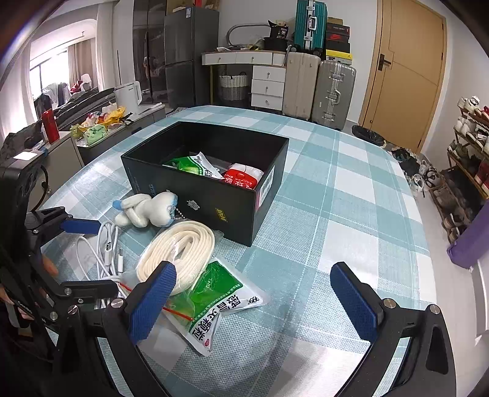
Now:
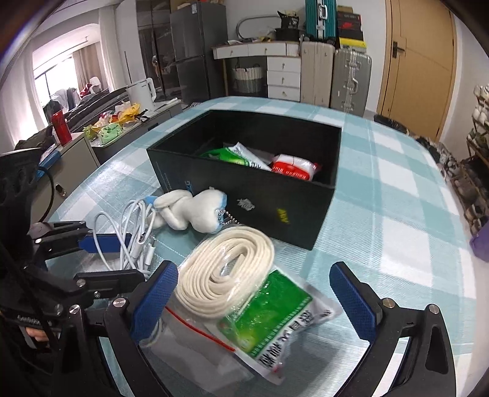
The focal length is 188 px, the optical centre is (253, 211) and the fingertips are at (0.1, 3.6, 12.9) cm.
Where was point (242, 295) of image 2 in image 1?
[186, 278]
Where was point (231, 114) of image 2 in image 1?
[197, 126]
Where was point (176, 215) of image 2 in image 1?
[139, 215]
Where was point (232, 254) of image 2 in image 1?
[182, 243]
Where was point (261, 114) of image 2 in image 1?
[224, 127]
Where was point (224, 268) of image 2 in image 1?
[175, 253]
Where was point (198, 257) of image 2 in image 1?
[155, 246]
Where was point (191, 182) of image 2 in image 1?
[154, 185]
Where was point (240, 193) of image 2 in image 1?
[189, 195]
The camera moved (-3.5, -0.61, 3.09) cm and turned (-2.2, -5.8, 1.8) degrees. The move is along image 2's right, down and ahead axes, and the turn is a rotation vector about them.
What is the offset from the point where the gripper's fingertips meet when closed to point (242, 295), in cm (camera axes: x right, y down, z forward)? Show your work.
In image 1: (186, 278)
Lens distortion: too large to triangulate
Estimated depth ~ 11.6 cm
Right of the camera ~ -0.8 cm
Down from the camera ~ 5.6 cm
From the fingertips = (right, down, depth) - fingertips = (-0.8, 5.6, 11.6) - (0.1, 3.6, 12.9) = (-0.9, 2.0, -1.3) cm
Would the fingertips close on that exact spot? maybe
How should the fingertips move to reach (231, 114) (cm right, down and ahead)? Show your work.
In image 1: (197, 126)
Lens distortion: too large to triangulate
Estimated depth ~ 22.5 cm
Right of the camera ~ -3.0 cm
Down from the camera ~ -12.8 cm
From the fingertips = (right, down, depth) - fingertips = (-3.0, -12.8, 22.5) - (0.1, 3.6, 12.9) = (-3.1, -16.4, 9.6) cm
Would the fingertips close on that exact spot? no
